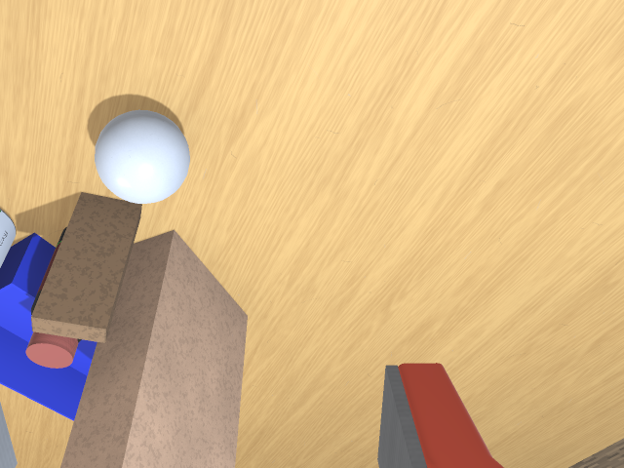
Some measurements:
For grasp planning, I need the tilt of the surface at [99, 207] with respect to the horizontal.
Approx. 90°.

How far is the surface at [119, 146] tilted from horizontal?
Approx. 52°.

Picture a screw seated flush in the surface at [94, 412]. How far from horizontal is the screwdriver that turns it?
Approx. 0°.

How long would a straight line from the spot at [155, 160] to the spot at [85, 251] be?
Approx. 9 cm.

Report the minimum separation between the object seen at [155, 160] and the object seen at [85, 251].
Approx. 4 cm.

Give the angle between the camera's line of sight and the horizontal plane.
Approx. 44°.

